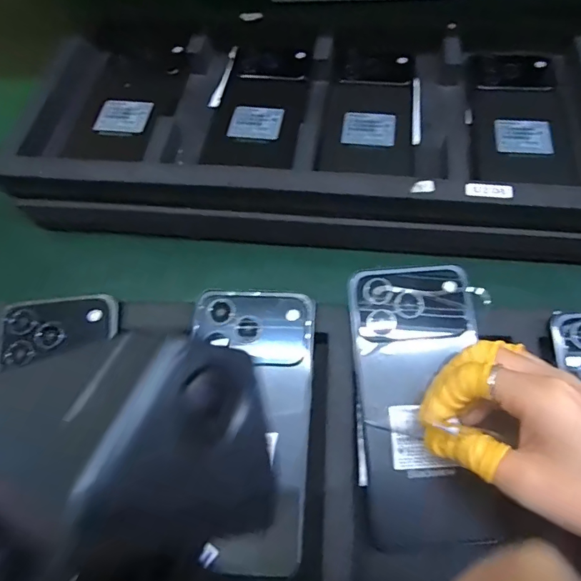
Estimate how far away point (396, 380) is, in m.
0.28
